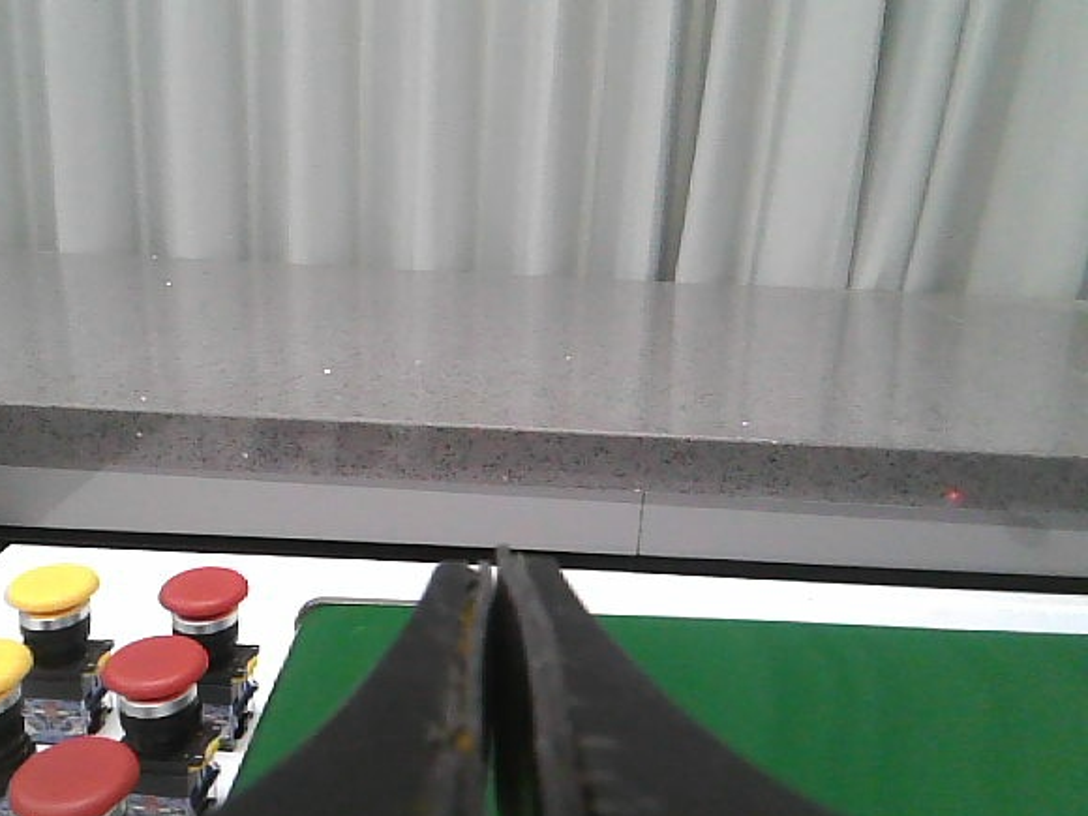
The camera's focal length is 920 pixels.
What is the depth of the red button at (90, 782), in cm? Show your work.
Real size ≈ 3.7 cm
Opposite edges: (12, 782), (136, 782)
Apparent size = 136 − 12 = 124 px
Depth = focal length × real size / apparent size = 920 × 3.7 / 124 = 27.5 cm
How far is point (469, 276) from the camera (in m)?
1.164
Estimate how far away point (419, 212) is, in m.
1.167
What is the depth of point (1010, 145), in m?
1.122
